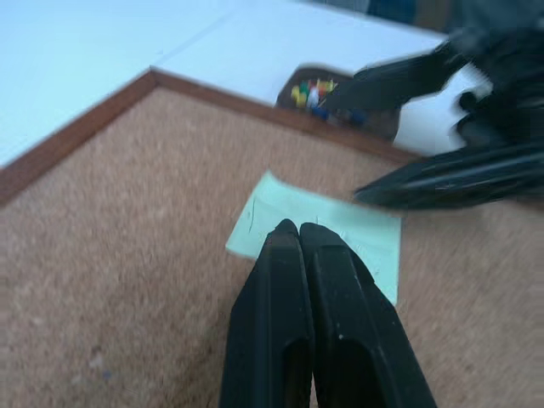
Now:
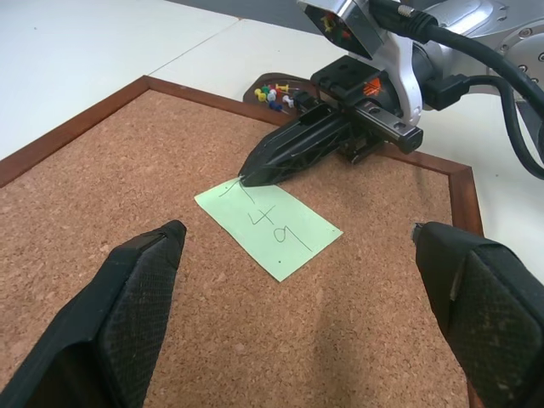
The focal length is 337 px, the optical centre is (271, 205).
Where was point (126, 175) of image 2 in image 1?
[128, 224]
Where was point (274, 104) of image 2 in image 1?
[317, 109]
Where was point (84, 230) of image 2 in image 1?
[66, 326]
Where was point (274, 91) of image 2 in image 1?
[315, 89]
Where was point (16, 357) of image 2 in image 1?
out of view
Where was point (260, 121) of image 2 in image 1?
[304, 134]
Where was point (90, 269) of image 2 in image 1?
[74, 404]
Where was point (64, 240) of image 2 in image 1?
[34, 347]
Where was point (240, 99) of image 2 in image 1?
[274, 102]
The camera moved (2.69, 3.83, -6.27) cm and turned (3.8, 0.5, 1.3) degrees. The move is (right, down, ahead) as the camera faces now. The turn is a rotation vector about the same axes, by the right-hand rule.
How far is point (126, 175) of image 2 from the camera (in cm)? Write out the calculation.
In image 1: (128, 224)
Lens distortion: small
Without the rotation = (128, 224) rotated by (-3.8, -0.5, -1.3) degrees = (124, 250)
Disparity in y = 250 - 175 = 75 px
Pixels from centre = 250 - 205 = 45 px
Depth = (focal length * move down - pixels from centre * move ahead) / disparity = (337 * 3.83 - 45 * (-6.27)) / 75 = (1290.71 - (-282.15)) / 75 = 1572.86 / 75 = 21.0 cm
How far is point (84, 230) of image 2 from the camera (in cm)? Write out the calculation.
In image 1: (66, 326)
Lens distortion: small
Without the rotation = (66, 326) rotated by (-3.8, -0.5, -1.3) degrees = (59, 357)
Disparity in y = 357 - 230 = 127 px
Pixels from centre = 357 - 205 = 152 px
Depth = (focal length * move down - pixels from centre * move ahead) / disparity = (337 * 3.83 - 152 * (-6.27)) / 127 = (1290.71 - (-953.04)) / 127 = 2243.75 / 127 = 17.7 cm
